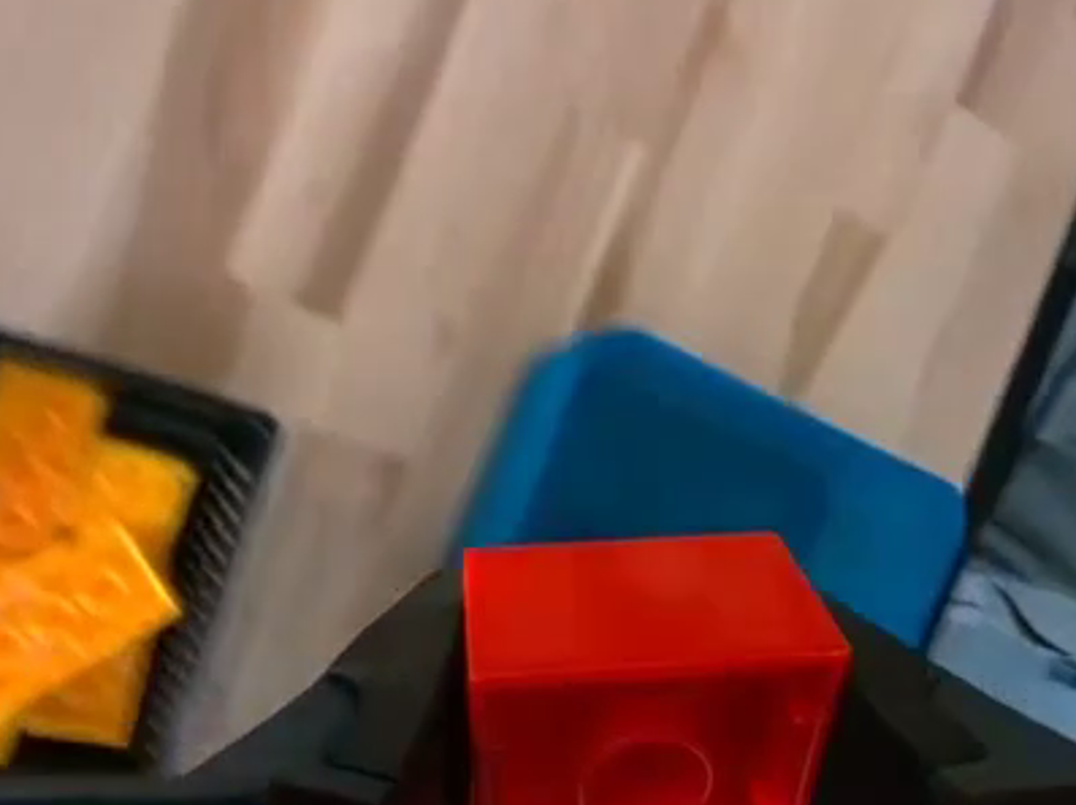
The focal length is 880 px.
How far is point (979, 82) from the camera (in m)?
0.406
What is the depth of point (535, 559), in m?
0.088
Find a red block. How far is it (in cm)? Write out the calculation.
Location: (657, 649)
Opposite edges: (476, 746), (825, 733)
Size in the image = √((825 - 476)² + (746 - 733)²) = 349 px
True size ≈ 3.1 cm
Distance = focal length × true size / size in the image = 880 × 3.1 / 349 = 7.8 cm
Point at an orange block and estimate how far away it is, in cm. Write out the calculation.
Location: (69, 608)
Opposite edges: (14, 569), (77, 673)
Size in the image = √((77 - 14)² + (673 - 569)²) = 122 px
True size ≈ 3.7 cm
Distance = focal length × true size / size in the image = 880 × 3.7 / 122 = 26.7 cm
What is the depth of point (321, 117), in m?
0.313
